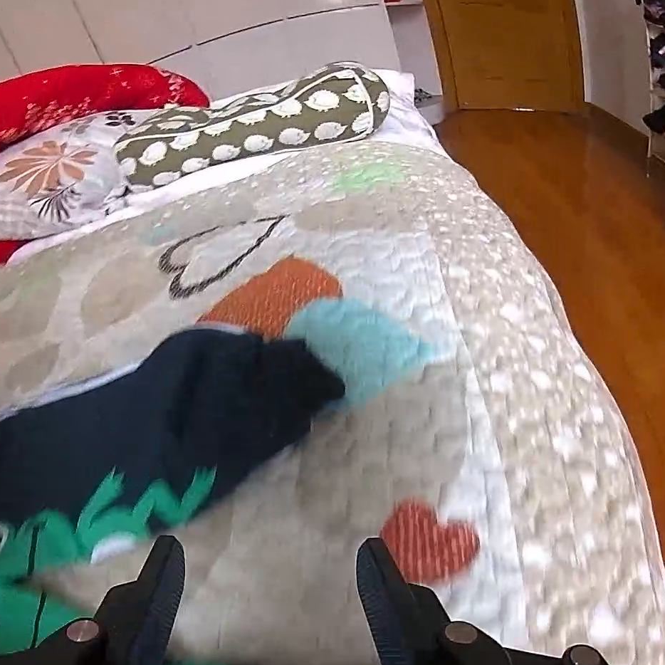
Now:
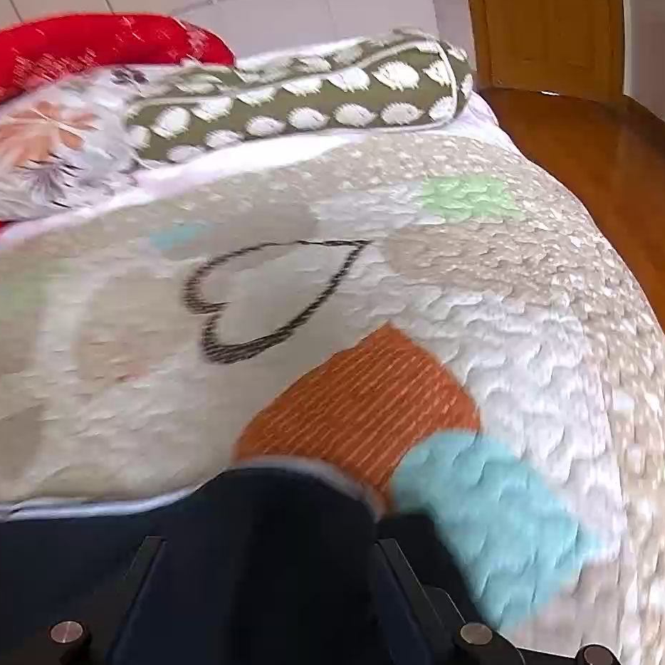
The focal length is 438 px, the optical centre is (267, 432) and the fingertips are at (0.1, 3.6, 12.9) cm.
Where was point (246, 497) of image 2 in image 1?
[182, 345]
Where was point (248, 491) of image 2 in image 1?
[183, 341]
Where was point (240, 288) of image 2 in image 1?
[197, 254]
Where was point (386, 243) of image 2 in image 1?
[299, 214]
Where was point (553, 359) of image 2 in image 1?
[401, 255]
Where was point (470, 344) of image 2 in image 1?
[341, 255]
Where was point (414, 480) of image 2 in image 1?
[297, 326]
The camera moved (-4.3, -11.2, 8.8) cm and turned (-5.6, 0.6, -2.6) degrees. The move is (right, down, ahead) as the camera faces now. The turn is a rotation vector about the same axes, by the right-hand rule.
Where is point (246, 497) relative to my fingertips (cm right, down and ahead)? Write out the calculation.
Match in image 1: (182, 345)
Lens distortion: small
Corrected for the turn = (182, 345) rotated by (5.6, -0.6, 2.6) degrees = (180, 295)
Shift in y = 295 - 497 = -202 px
Pixels from centre = 295 - 432 = -137 px
Depth = (focal length * move down - pixels from centre * move ahead) / shift = (438 * (-11.2) - (-137) * 8.8) / (-202) = (-4905.6 - (-1205.6)) / (-202) = -3700 / (-202) = 18.3 cm
Right of the camera = (x - centre x) * depth / focal length = (246 - 267) * 18.3 / 438 = -0.9 cm
Down from the camera = (y - centre y) * depth / focal length = (497 - 432) * 18.3 / 438 = 2.7 cm
Offset = (right, down, depth) - fingertips = (-0.9, 2.7, 18.3) - (0.1, 3.6, 12.9) = (-1.0, -0.9, 5.4) cm
Would closing now pinch that exact spot? no
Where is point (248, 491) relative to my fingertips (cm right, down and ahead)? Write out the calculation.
Match in image 1: (183, 341)
Lens distortion: small
Corrected for the turn = (183, 341) rotated by (5.6, -0.6, 2.6) degrees = (181, 291)
Shift in y = 291 - 491 = -200 px
Pixels from centre = 291 - 432 = -141 px
Depth = (focal length * move down - pixels from centre * move ahead) / shift = (438 * (-11.2) - (-141) * 8.8) / (-200) = (-4905.6 - (-1240.8)) / (-200) = -3664.8 / (-200) = 18.3 cm
Right of the camera = (x - centre x) * depth / focal length = (248 - 267) * 18.3 / 438 = -0.8 cm
Down from the camera = (y - centre y) * depth / focal length = (491 - 432) * 18.3 / 438 = 2.5 cm
Offset = (right, down, depth) - fingertips = (-0.8, 2.5, 18.3) - (0.1, 3.6, 12.9) = (-0.9, -1.1, 5.4) cm
Would closing now pinch that exact spot? no
